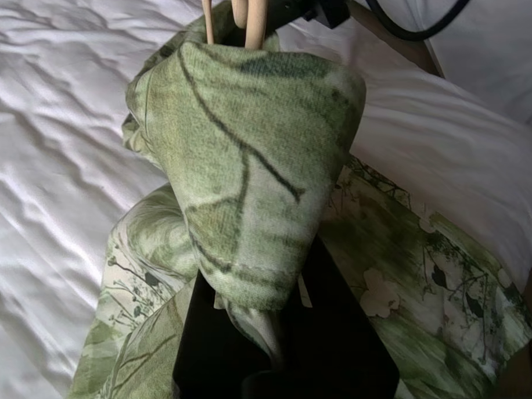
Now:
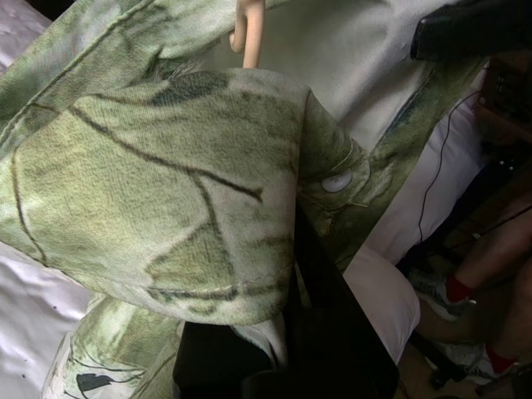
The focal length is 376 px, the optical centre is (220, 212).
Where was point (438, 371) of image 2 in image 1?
out of view
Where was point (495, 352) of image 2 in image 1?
out of view
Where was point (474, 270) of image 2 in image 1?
out of view
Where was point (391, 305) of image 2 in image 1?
out of view
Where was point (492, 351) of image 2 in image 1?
out of view
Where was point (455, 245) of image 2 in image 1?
out of view
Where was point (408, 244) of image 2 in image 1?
out of view
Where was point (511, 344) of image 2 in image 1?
out of view
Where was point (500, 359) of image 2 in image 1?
out of view
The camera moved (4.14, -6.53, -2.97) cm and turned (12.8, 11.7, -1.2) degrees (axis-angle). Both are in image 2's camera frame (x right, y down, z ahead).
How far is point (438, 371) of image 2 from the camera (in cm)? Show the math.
Match in image 1: out of view, so can't triangulate
Estimated depth ~ 116.0 cm
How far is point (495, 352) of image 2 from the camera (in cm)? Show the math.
Match in image 1: out of view, so can't triangulate
Estimated depth ~ 110.8 cm
